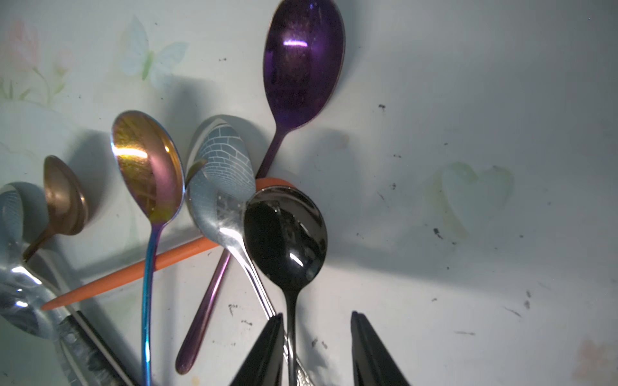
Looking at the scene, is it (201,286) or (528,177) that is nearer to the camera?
(528,177)

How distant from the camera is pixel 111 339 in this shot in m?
0.151

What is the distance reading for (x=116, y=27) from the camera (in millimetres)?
137

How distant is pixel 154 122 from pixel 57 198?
0.263 feet

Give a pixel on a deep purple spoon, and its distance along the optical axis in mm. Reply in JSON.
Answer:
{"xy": [303, 63], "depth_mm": 104}

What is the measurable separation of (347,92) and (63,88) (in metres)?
0.188

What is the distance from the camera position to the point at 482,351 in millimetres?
116

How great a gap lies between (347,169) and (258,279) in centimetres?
7.9

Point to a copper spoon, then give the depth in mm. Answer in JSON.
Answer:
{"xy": [65, 197], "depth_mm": 126}

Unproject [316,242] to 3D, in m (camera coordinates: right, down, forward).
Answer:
(0.003, 0.019, 0.097)

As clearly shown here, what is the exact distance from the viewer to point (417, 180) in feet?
0.380

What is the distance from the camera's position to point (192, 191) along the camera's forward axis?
0.117 metres

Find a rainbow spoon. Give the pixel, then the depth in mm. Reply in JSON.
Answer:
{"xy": [147, 168], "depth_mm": 111}

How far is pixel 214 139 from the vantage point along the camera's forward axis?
4.73 inches

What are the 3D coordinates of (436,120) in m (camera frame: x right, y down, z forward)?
(0.067, -0.037, 0.113)

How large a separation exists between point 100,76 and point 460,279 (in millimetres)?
246

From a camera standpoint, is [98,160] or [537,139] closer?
[537,139]

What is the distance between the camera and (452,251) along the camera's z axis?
11.5 centimetres

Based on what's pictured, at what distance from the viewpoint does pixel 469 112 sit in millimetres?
111

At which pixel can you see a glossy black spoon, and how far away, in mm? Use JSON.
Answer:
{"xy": [284, 234], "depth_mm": 96}
